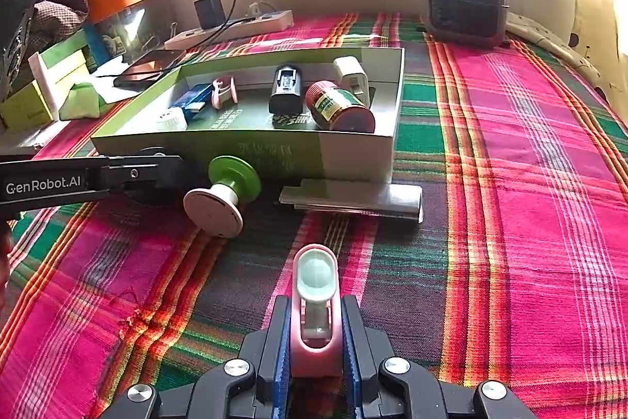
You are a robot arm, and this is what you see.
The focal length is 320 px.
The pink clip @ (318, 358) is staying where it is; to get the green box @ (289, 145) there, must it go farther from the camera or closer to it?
closer
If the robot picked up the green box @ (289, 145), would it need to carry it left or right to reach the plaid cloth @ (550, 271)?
right
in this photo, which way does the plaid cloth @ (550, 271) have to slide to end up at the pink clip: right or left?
left
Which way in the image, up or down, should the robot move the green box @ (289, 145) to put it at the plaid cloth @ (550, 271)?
down
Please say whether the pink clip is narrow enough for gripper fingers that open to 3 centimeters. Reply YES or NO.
YES
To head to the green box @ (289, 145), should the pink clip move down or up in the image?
up
